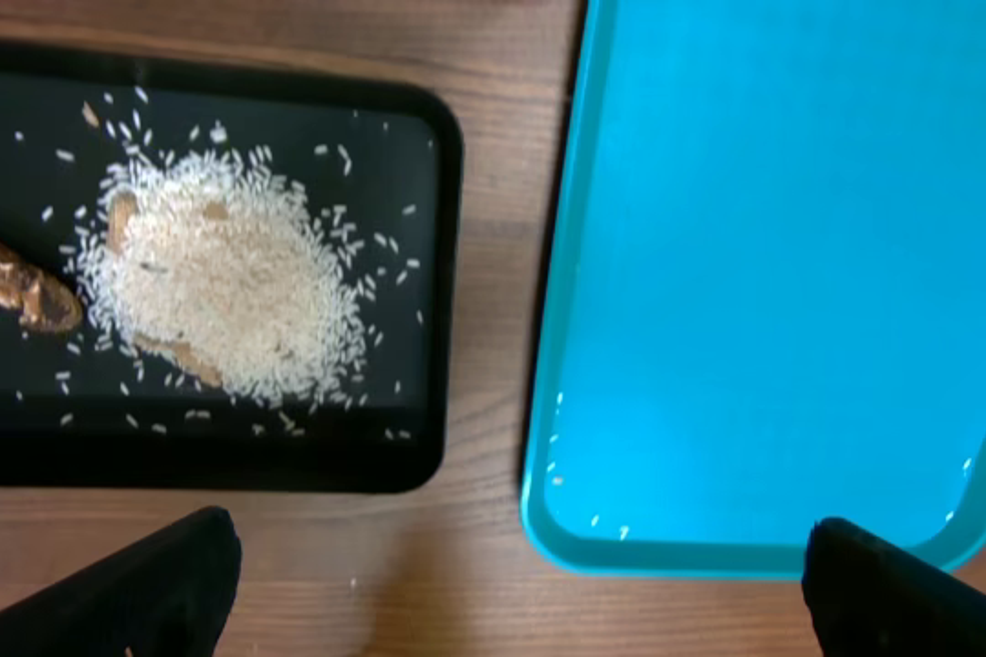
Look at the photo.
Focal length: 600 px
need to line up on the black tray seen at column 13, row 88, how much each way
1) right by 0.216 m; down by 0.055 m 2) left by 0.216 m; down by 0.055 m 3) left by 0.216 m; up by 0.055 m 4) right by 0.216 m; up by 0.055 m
3
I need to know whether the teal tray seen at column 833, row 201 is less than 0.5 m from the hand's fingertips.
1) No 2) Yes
2
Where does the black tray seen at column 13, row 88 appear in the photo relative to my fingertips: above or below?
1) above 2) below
1
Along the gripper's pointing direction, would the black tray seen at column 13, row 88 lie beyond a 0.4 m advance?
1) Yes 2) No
2
